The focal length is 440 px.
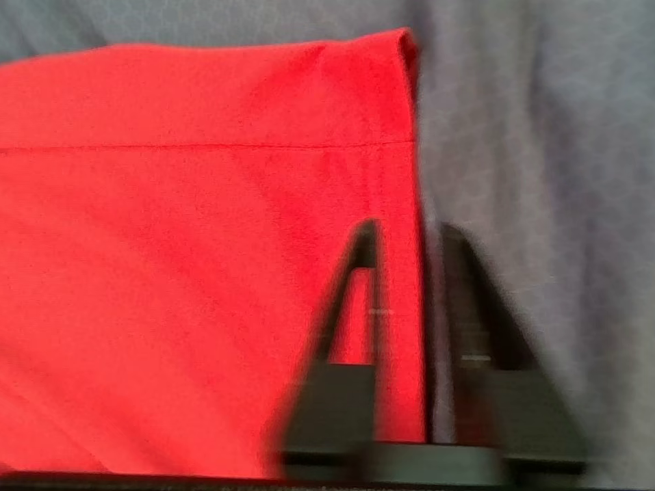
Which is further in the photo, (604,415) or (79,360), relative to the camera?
(79,360)

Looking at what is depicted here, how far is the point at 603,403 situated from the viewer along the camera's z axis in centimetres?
14.6

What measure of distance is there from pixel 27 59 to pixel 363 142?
0.487ft

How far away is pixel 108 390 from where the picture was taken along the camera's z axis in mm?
182

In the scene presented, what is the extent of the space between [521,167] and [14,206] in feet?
0.637

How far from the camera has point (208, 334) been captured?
6.90 inches

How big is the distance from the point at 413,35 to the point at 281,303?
111 mm

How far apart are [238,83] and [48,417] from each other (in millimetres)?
153

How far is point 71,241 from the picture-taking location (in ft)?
0.589

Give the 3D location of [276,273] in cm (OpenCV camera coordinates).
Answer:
(-1.8, 1.0, 16.7)

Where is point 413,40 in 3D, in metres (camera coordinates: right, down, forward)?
(0.032, -0.075, 0.159)

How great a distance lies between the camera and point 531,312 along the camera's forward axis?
0.156 metres

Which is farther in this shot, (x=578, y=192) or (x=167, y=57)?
(x=167, y=57)

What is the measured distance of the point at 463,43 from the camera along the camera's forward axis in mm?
158

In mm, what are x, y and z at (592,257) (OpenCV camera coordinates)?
(92, 4, 145)

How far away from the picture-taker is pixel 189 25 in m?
0.182

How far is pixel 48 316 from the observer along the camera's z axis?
18.8 cm

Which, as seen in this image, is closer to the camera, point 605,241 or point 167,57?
point 605,241

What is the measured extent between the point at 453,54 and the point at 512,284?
88 millimetres

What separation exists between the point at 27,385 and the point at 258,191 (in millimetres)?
126

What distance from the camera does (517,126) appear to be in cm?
15.4
